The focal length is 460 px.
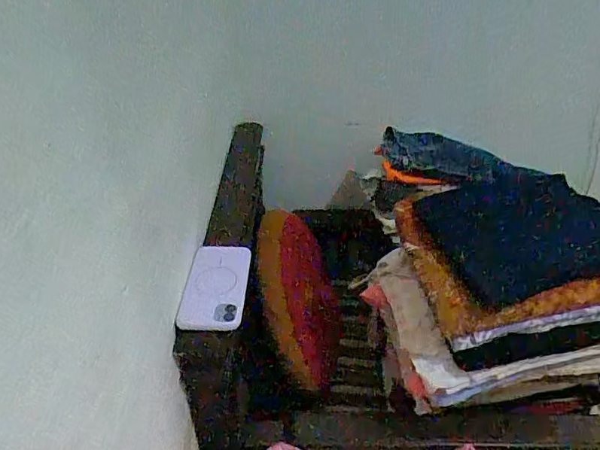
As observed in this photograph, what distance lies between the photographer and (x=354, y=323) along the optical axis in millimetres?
757

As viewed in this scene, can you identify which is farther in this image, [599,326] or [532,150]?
[532,150]

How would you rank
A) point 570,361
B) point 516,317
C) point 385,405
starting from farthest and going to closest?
point 385,405 → point 570,361 → point 516,317

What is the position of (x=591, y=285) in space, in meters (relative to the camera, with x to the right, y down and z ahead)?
(0.378, 0.079, 0.599)

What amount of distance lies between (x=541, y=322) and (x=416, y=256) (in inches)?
7.01

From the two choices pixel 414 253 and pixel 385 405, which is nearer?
pixel 414 253

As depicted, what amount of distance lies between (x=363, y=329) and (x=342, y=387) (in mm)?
102

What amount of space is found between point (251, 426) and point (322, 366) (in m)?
0.14

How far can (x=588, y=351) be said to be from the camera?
642mm

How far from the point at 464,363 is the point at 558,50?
39.3 cm

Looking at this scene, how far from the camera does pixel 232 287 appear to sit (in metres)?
0.59

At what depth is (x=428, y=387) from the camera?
630 mm

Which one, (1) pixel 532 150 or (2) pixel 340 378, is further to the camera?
(2) pixel 340 378

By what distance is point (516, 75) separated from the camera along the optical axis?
1.576ft

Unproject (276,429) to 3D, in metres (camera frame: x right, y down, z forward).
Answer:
(-0.036, 0.318, 0.718)

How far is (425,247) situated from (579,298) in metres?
0.20

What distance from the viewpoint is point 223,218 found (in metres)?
0.76

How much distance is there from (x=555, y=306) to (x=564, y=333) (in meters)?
0.05

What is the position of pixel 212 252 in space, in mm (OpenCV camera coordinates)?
(-122, 39, 647)

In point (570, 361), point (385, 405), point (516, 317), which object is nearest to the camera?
point (516, 317)

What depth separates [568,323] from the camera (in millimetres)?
608

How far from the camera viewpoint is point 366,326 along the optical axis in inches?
29.68

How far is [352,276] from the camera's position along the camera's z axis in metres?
0.75
